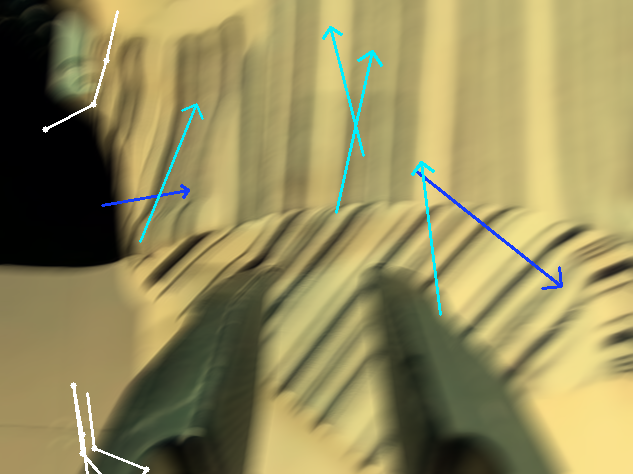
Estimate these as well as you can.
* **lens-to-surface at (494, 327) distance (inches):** 4.9
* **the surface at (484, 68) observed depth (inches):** 5.8
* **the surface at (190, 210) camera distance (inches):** 6.0
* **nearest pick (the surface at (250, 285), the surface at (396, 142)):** surface at (250, 285)
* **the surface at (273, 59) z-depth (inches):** 6.0
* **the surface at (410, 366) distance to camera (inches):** 2.4
